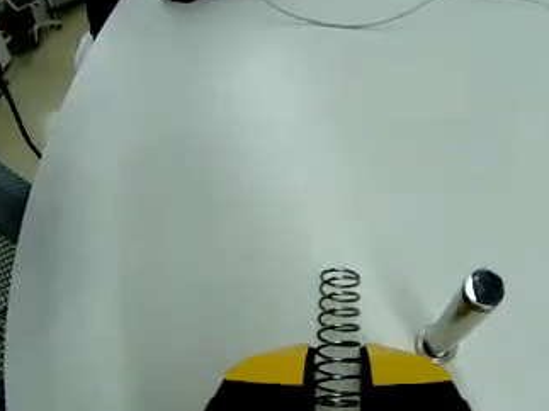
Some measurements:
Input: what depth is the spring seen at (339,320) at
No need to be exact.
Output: approximately 14 cm
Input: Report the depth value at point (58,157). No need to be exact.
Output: approximately 24 cm
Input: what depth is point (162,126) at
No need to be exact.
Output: approximately 24 cm
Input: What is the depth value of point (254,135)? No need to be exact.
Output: approximately 22 cm
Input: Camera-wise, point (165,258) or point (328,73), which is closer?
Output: point (165,258)
